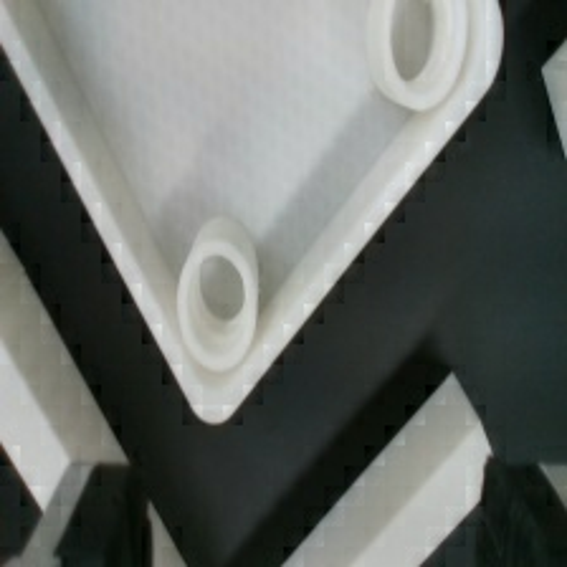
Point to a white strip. (406, 469)
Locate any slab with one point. (279, 153)
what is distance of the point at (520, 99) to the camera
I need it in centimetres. approx. 18.5 cm
